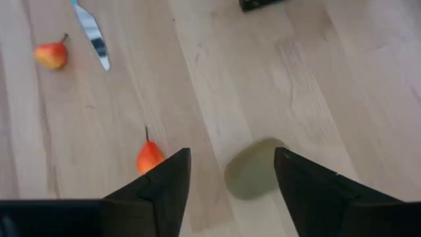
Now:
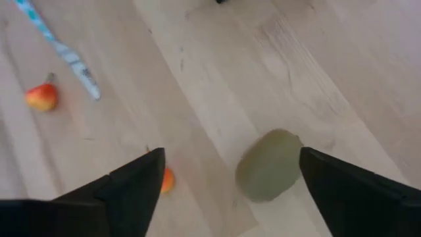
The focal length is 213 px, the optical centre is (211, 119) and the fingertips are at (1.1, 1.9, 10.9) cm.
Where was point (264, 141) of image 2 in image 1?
[259, 145]
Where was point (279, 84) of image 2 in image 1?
[282, 100]
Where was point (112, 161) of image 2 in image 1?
[109, 135]
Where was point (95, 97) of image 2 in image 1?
[105, 68]
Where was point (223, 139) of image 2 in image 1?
[221, 138]
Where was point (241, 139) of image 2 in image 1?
[236, 141]
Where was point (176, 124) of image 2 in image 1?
[178, 113]
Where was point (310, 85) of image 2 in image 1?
[309, 107]
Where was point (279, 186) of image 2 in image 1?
[263, 188]
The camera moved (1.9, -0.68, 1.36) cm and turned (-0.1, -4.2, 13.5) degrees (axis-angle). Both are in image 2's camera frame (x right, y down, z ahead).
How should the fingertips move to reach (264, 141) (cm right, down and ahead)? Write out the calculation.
Match in image 1: (259, 145)
Lens distortion: small
With the camera's turn undone = (259, 145) rotated by (0.1, 4.2, -13.5) degrees = (280, 131)
Disparity in x = 280 − 264 = 16 px
Pixels from centre = 280 − 211 = 69 px
Depth = (focal length × move right − pixels from centre × move ahead) ÷ disparity = (213 × 1.9 − 69 × 1.36) ÷ 16 = (404.7 − 93.84) ÷ 16 = 310.86 ÷ 16 = 19.4 cm
Right of the camera = (x − centre x) × depth ÷ focal length = (264 − 211) × 19.4 ÷ 213 = 4.8 cm
Down from the camera = (y − centre y) × depth ÷ focal length = (141 − 119) × 19.4 ÷ 213 = 2.0 cm
Offset = (right, down, depth) − fingertips = (4.8, 2.0, 19.4) − (1.1, 1.9, 10.9) = (3.7, 0.1, 8.5) cm
Would the fingertips close on that exact spot? no
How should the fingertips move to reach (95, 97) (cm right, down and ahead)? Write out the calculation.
Match in image 1: (105, 68)
Lens distortion: small
With the camera's turn undone = (105, 68) rotated by (0.1, 4.2, -13.5) degrees = (115, 93)
Disparity in x = 115 − 95 = 20 px
Pixels from centre = 115 − 211 = -96 px
Depth = (focal length × move right − pixels from centre × move ahead) ÷ disparity = (213 × 1.9 − (-96) × 1.36) ÷ 20 = (404.7 − (-130.56)) ÷ 20 = 535.26 ÷ 20 = 26.8 cm
Right of the camera = (x − centre x) × depth ÷ focal length = (95 − 211) × 26.8 ÷ 213 = -14.6 cm
Down from the camera = (y − centre y) × depth ÷ focal length = (97 − 119) × 26.8 ÷ 213 = -2.8 cm
Offset = (right, down, depth) − fingertips = (-14.6, -2.8, 26.8) − (1.1, 1.9, 10.9) = (-15.7, -4.7, 15.9) cm
Would the fingertips close on that exact spot? no
